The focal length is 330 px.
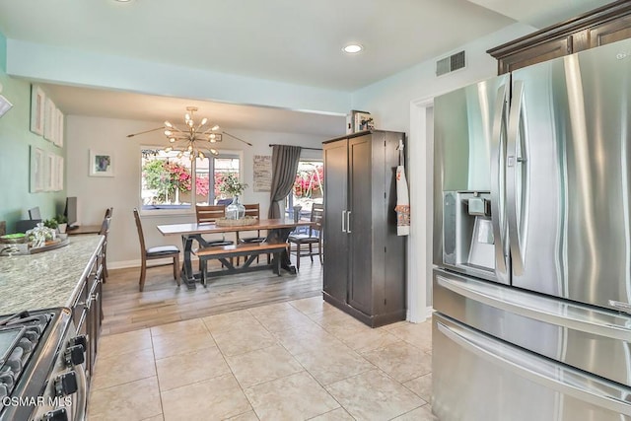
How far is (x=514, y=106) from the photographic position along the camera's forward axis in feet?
4.83

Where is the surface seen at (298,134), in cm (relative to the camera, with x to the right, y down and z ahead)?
(-37, -163, 720)

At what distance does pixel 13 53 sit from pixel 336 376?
3.51m

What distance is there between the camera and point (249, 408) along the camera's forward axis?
6.86ft

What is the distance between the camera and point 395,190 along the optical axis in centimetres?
333

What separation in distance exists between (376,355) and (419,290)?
95 cm

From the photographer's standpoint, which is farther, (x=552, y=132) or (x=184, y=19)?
(x=184, y=19)

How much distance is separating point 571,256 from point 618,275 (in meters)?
0.15

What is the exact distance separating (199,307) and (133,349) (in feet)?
3.50

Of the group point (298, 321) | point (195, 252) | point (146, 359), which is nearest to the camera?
point (146, 359)

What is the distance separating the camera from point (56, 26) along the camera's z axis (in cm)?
239

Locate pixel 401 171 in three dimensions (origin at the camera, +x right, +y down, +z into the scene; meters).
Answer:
(0.84, -0.38, 3.24)

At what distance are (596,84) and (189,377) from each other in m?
2.84

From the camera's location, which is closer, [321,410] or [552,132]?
[552,132]

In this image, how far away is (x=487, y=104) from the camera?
162cm

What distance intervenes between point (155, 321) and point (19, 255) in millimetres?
1538

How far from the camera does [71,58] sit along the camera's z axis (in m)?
2.78

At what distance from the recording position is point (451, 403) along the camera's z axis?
1776 mm

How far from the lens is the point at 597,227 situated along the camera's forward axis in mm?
1259

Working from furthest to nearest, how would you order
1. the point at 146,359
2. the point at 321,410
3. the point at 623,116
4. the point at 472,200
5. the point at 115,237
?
1. the point at 115,237
2. the point at 146,359
3. the point at 321,410
4. the point at 472,200
5. the point at 623,116

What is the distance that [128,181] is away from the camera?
5809 millimetres

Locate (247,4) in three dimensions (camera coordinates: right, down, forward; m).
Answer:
(-0.42, -1.29, 2.09)
